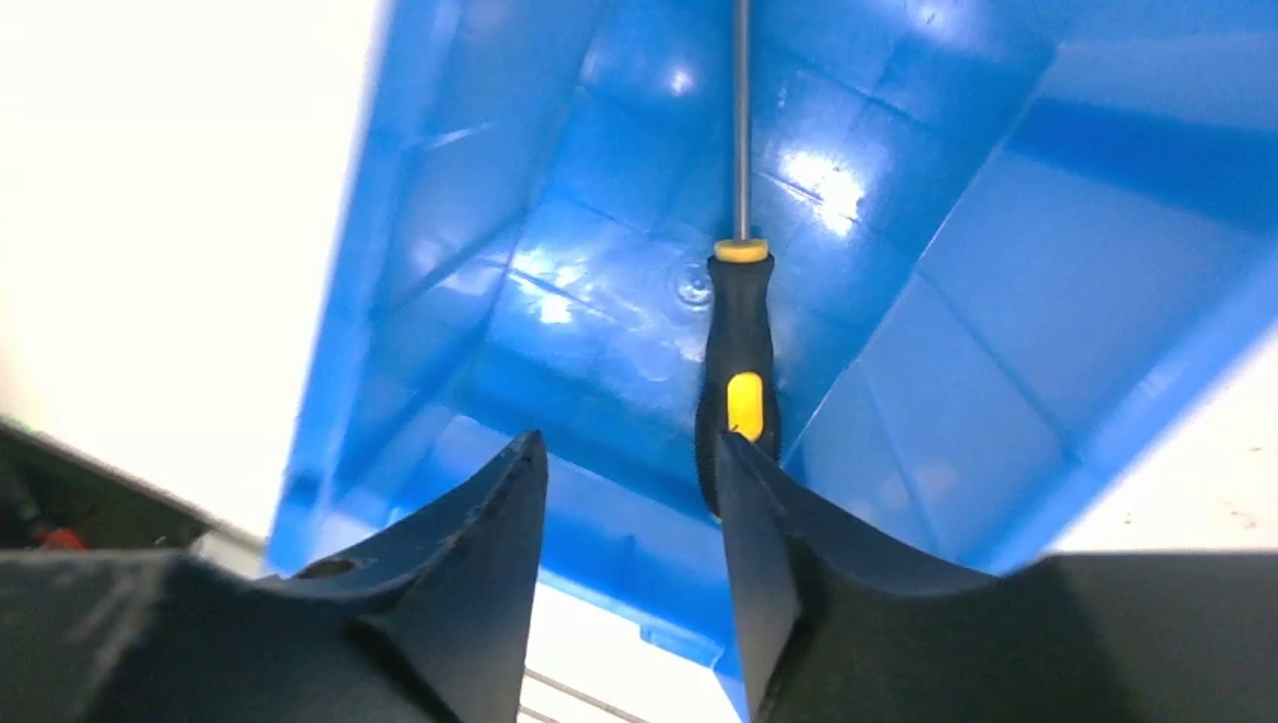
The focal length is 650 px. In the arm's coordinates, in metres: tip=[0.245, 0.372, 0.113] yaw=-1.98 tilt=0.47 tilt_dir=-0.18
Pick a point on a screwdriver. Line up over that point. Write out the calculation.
Screwdriver: pixel (739, 390)
Where the gripper would land: (667, 309)
Offset right in the picture ≈ 0.026 m
Offset up in the picture ≈ -0.020 m
Picture right, in the arm's axes = (cos(yaw), sin(yaw)) = (cos(-1.98), sin(-1.98)) = (-0.398, -0.917)
Picture up, in the arm's axes = (-sin(yaw), cos(yaw)) = (0.917, -0.398)
Move = offset right × picture right + offset up × picture up = 0.026 × (-0.398, -0.917) + (-0.020) × (0.917, -0.398) = (-0.029, -0.016) m
Goal = tip + move = (0.245, 0.372) + (-0.029, -0.016) = (0.216, 0.356) m
Length of the move = √((-0.029)² + (-0.016)²) = 0.033 m
Lined up already (within 0.02 m)? 0.033 ≥ 0.02, so no
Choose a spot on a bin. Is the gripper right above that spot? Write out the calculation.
Bin: pixel (1018, 146)
Where the gripper would land: (667, 309)
Offset right in the picture ≈ 0.103 m
Offset up in the picture ≈ 0.059 m
Picture right, in the arm's axes = (cos(yaw), sin(yaw)) = (cos(-1.98), sin(-1.98)) = (-0.398, -0.917)
Picture up, in the arm's axes = (-sin(yaw), cos(yaw)) = (0.917, -0.398)
Move = offset right × picture right + offset up × picture up = 0.103 × (-0.398, -0.917) + 0.059 × (0.917, -0.398) = (0.013, -0.118) m
Goal = tip + move = (0.245, 0.372) + (0.013, -0.118) = (0.258, 0.254) m
Length of the move = √(0.013² + (-0.118)²) = 0.119 m
Lined up (within 0.02 m)? 0.119 ≥ 0.02, so no
